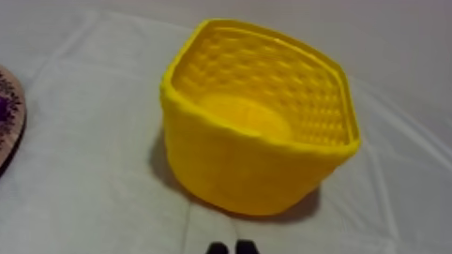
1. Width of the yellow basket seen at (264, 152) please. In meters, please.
0.160 meters
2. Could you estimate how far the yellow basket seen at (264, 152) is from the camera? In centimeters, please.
27.2 centimeters
